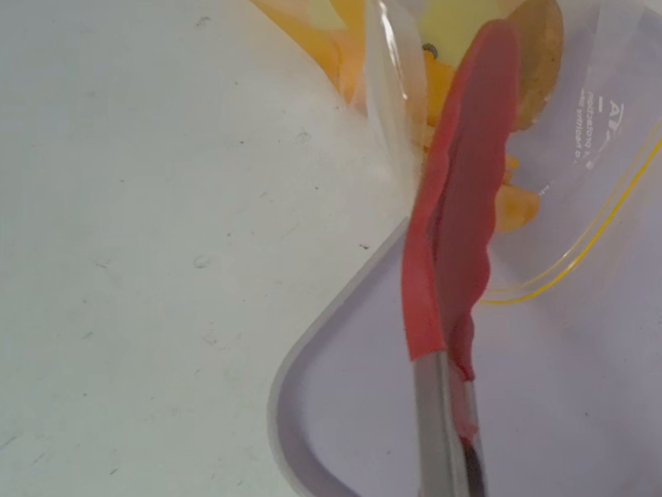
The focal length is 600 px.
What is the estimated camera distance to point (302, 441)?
217 mm

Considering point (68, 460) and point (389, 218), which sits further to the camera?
point (389, 218)

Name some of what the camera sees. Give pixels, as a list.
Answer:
- bag (613, 68)

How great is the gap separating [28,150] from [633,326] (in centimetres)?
23.9

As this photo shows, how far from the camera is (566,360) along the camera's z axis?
23.6cm

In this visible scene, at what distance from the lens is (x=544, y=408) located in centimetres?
22.7

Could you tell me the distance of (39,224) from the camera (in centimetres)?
24.0

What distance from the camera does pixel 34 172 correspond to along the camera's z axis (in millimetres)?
247

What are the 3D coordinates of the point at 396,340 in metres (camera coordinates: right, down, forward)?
(0.026, 0.034, 0.233)

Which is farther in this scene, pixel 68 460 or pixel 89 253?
pixel 89 253

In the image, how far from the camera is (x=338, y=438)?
0.715ft

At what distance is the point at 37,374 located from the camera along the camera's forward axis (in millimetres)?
222

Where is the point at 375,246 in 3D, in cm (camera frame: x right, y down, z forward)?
(2.0, 0.0, 24.7)

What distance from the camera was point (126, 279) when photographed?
0.235m

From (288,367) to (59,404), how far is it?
0.218 feet

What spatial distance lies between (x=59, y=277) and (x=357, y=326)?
0.312ft

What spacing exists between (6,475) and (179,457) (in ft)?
0.145

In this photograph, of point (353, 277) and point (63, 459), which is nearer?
point (63, 459)
